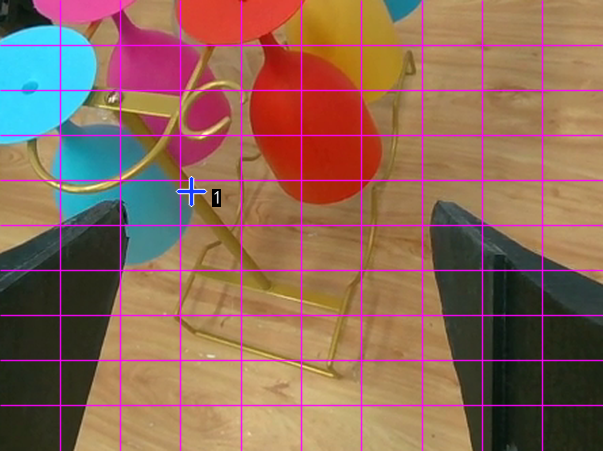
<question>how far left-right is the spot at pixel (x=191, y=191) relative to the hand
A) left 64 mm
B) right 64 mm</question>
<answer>A</answer>
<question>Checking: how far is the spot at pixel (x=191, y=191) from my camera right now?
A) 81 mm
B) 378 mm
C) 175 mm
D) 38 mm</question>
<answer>B</answer>
